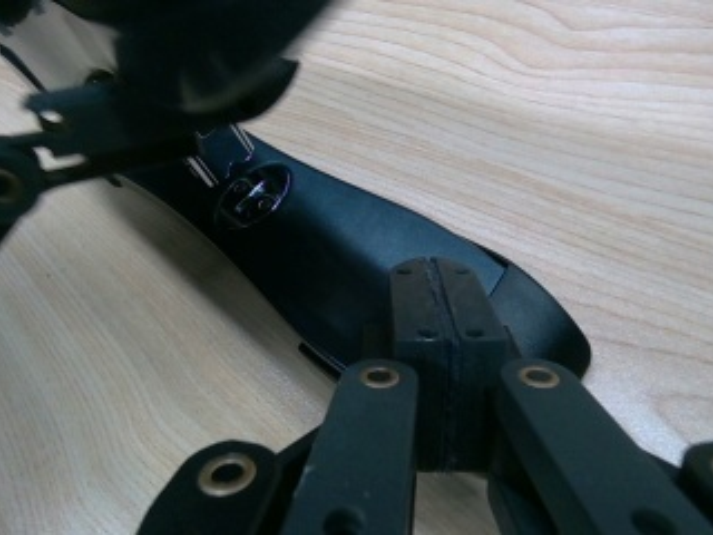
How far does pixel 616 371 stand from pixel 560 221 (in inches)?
1.78

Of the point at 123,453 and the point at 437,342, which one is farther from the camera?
the point at 123,453

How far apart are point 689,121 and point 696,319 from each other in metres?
0.067

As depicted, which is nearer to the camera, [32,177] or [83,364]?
[32,177]

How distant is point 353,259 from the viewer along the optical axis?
130 millimetres

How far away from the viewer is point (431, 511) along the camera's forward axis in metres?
0.103

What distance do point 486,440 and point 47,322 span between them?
0.170 metres

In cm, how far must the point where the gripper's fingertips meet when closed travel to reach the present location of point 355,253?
2.7

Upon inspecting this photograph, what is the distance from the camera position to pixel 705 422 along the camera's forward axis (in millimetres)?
97

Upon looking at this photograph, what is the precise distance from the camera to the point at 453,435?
6.9 cm

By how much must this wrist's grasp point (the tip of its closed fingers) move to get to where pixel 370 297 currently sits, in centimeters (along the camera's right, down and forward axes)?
(-1.3, 0.0, -0.1)

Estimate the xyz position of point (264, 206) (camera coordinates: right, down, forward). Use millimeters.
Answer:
(-29, -19, 154)

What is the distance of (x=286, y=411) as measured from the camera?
13.0 cm

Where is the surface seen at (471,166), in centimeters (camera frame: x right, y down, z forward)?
(3.8, -3.3, 15.6)

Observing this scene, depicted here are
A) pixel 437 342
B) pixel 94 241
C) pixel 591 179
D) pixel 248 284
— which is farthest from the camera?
pixel 94 241

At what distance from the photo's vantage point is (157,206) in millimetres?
197

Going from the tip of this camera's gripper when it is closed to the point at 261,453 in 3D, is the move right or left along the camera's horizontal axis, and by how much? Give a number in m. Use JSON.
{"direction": "left", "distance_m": 0.027}

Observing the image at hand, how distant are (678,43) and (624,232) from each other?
3.23 inches

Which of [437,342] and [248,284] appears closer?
[437,342]

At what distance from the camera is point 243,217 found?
6.12 inches

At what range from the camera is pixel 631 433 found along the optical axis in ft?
0.329

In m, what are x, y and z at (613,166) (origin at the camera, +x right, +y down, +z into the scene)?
(0.076, -0.030, 0.138)

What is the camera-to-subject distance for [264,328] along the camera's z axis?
14.7cm

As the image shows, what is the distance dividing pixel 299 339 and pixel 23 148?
8.2 cm

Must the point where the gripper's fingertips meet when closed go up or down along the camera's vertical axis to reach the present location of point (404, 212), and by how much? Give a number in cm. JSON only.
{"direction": "up", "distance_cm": 2.1}

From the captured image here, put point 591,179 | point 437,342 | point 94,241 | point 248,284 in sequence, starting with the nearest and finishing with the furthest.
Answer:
point 437,342
point 591,179
point 248,284
point 94,241

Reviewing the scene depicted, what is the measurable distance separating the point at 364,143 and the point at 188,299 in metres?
0.083
